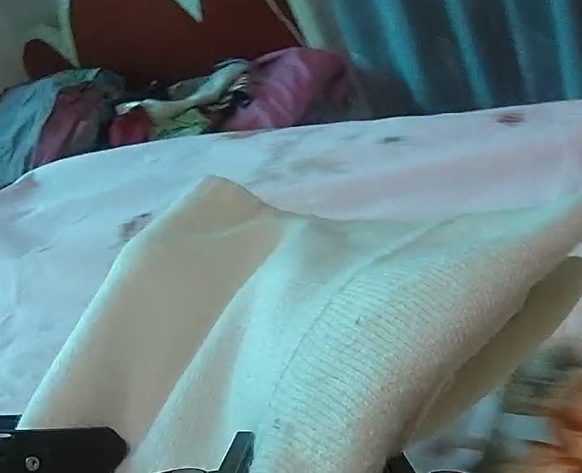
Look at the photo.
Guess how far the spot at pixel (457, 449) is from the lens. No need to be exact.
10 in from the camera.
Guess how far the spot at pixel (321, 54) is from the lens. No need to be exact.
67 in from the camera.
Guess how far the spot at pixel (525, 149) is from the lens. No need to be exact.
16 in from the camera.
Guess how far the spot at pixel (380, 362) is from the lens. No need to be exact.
5 in from the camera.
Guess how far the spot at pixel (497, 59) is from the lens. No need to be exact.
58 in from the camera.
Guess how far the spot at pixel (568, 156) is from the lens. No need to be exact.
15 in from the camera.
